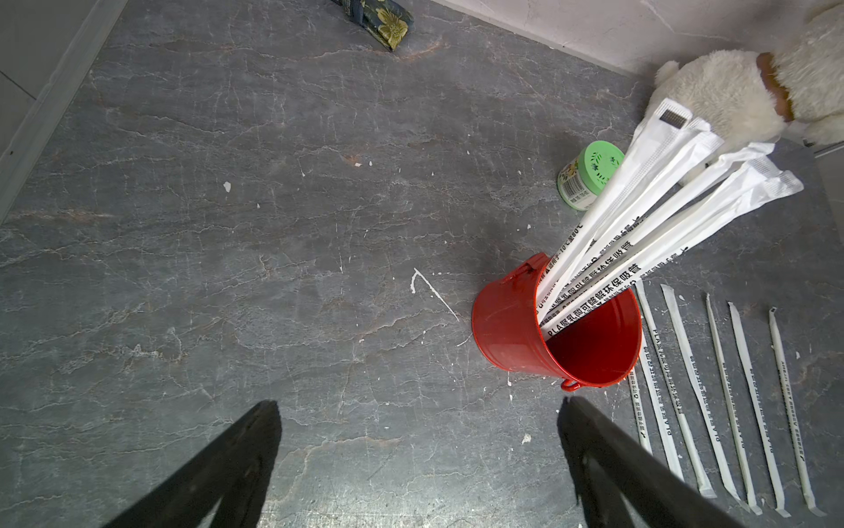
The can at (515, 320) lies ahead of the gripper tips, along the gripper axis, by 4.9 in.
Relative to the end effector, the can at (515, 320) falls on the right.
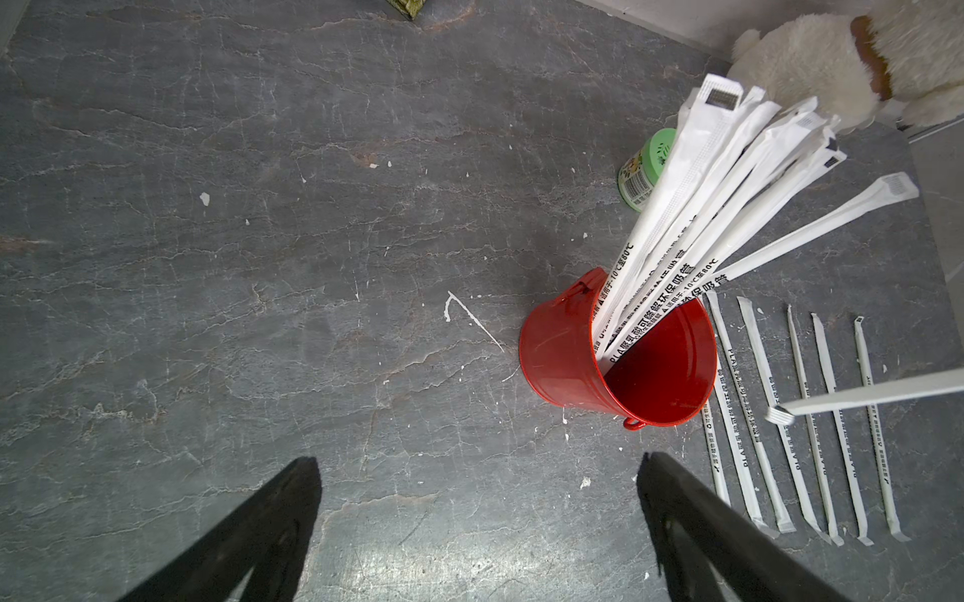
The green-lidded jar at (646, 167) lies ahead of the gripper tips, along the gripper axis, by 11.1 in.
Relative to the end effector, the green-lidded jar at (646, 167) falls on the right.
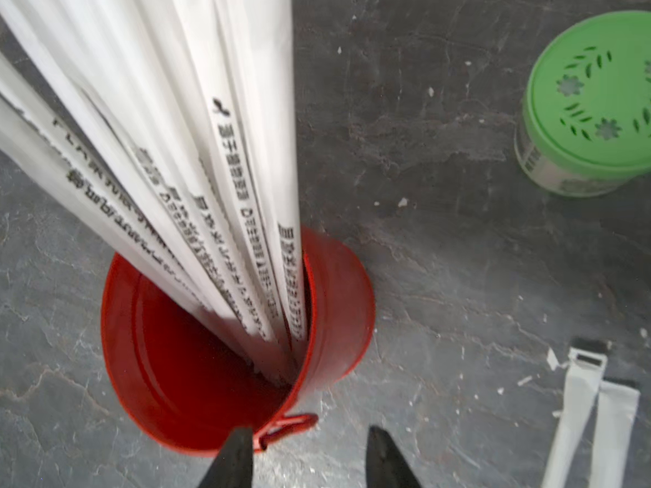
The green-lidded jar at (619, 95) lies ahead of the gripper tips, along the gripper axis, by 4.1 in.
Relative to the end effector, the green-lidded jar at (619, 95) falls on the right.
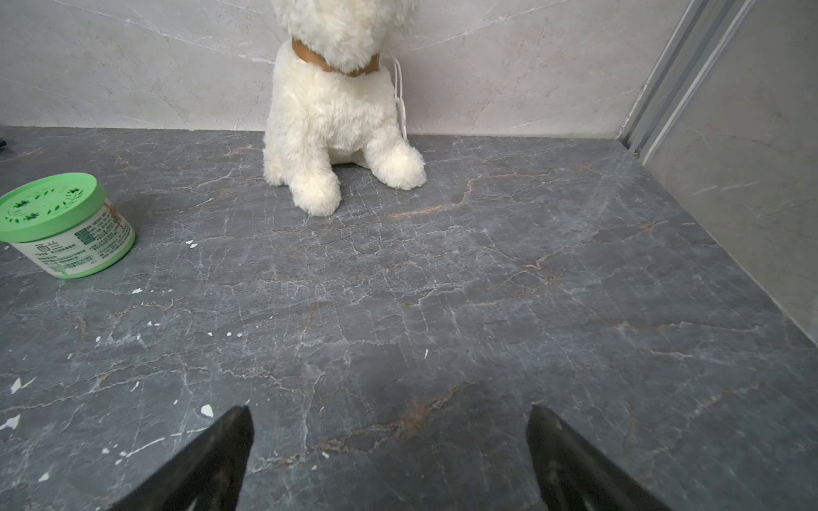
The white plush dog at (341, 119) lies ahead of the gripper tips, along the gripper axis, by 8.0 in.
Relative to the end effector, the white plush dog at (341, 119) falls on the left.
